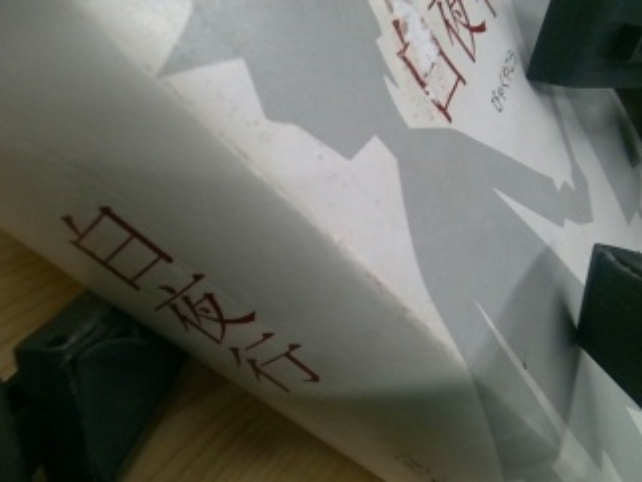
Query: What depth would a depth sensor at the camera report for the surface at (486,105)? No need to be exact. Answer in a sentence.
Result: The camera is separated from the surface at (486,105) by 87 millimetres.
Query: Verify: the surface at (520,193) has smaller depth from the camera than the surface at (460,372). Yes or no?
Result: No.
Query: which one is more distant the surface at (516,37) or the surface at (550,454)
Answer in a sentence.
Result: As for the surface at (516,37) and the surface at (550,454), the farther away is the surface at (516,37).
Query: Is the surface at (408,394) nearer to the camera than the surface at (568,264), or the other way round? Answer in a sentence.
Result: Between the surface at (568,264) and the surface at (408,394), the lens is nearest to the surface at (408,394).
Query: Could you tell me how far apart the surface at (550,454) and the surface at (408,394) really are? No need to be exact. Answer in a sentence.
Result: The estimated distance from the surface at (408,394) to the surface at (550,454) is 31 millimetres.
